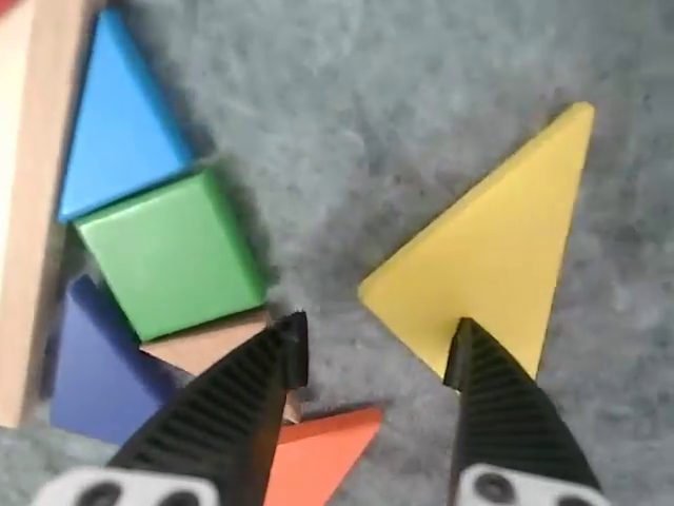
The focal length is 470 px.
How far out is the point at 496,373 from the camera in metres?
0.101

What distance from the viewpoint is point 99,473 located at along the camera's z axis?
7.3cm

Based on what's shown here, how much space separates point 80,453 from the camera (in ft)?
0.478

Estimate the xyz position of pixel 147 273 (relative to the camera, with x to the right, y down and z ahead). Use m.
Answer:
(-0.048, 0.005, 0.115)

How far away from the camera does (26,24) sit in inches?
3.88

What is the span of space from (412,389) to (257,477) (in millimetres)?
61

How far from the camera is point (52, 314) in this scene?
0.126 metres

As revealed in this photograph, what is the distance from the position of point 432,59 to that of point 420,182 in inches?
1.09

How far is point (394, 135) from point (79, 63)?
0.068 m

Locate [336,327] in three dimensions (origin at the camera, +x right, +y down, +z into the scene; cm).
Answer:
(-0.3, 2.0, 13.0)

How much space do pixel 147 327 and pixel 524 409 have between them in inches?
3.55

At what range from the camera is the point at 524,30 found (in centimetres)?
10.3

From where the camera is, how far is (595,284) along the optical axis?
4.97 inches

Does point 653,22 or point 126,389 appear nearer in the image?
point 653,22

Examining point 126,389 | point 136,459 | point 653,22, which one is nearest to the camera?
point 136,459

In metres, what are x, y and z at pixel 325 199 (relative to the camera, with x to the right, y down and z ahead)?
(-0.005, -0.013, 0.117)

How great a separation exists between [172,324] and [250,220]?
3.3 cm

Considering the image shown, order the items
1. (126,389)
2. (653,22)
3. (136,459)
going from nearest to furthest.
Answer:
1. (136,459)
2. (653,22)
3. (126,389)

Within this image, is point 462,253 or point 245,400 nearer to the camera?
point 245,400

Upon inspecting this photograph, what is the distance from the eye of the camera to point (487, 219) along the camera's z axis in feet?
0.370

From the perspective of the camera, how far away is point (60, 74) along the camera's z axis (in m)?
0.096

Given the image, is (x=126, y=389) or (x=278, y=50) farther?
(x=126, y=389)

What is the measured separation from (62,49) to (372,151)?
0.221 ft
